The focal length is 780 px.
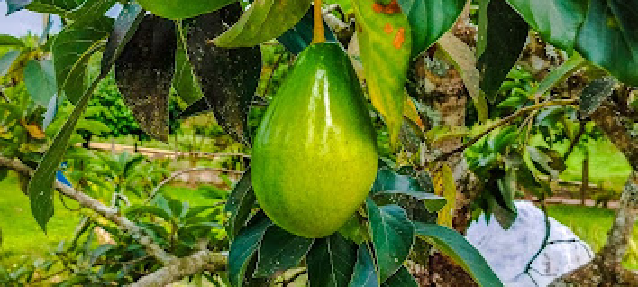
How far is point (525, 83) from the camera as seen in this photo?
210 cm

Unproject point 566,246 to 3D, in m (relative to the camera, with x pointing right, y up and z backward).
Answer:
(1.18, -0.49, -3.76)

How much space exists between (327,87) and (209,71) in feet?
0.44

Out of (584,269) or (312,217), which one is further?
(584,269)

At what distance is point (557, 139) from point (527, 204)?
0.57m

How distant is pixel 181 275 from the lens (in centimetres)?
111

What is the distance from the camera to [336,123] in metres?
0.38

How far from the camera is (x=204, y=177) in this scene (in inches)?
256

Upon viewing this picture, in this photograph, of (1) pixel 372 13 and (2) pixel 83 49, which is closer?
(1) pixel 372 13

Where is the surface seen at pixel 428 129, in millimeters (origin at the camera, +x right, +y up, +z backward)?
(208, 28, -1493)

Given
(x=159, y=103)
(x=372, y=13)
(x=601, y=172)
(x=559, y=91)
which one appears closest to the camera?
(x=372, y=13)

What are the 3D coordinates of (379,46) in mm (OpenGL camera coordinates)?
(27, 43, -343)

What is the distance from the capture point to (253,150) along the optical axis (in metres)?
0.39

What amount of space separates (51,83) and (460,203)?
0.83 meters

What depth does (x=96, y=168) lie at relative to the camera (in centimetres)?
201

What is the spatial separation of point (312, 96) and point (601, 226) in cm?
541

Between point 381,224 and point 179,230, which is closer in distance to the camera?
point 381,224

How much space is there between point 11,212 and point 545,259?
154 inches

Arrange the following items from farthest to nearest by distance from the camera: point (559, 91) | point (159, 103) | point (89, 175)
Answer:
1. point (89, 175)
2. point (559, 91)
3. point (159, 103)

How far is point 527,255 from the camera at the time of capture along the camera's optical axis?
12.0 ft

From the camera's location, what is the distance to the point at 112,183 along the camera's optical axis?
2055 millimetres

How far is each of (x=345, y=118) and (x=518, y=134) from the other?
1129mm

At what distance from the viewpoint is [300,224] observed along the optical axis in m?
0.38
